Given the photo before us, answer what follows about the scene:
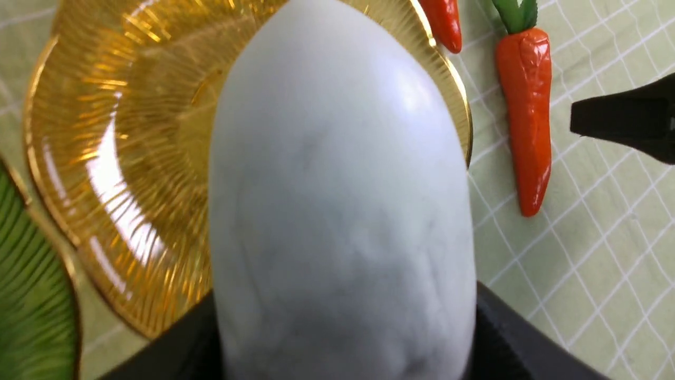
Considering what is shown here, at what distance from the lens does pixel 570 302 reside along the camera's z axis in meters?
0.39

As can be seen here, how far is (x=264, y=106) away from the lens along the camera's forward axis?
76 millimetres

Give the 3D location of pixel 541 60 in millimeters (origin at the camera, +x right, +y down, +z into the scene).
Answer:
(160, -108, 380)

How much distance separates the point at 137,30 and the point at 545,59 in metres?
0.30

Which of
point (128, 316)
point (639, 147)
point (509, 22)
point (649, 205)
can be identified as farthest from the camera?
point (649, 205)

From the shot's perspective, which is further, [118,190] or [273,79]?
[118,190]

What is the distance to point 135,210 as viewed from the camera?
248 mm

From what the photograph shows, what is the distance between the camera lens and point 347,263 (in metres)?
0.07

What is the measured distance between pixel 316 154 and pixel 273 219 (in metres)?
0.01

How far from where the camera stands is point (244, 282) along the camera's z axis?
78mm

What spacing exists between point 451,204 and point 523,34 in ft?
1.18

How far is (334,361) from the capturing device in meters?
0.07

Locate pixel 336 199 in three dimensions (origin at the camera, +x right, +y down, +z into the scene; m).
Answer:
(-0.001, 0.000, 0.072)

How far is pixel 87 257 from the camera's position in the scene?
21.8 cm

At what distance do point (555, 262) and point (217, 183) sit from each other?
371 millimetres

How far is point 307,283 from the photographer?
7.2 cm

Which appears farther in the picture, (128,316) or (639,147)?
(639,147)

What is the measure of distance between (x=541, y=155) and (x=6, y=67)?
35.7 cm

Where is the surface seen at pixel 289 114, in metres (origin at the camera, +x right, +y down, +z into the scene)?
(-0.008, -0.013, 0.074)

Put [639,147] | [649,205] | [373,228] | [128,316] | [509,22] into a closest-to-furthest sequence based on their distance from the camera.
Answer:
[373,228] < [128,316] < [639,147] < [509,22] < [649,205]

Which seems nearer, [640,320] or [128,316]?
[128,316]

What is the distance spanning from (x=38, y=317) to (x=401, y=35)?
0.27m

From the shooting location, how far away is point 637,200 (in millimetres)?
455
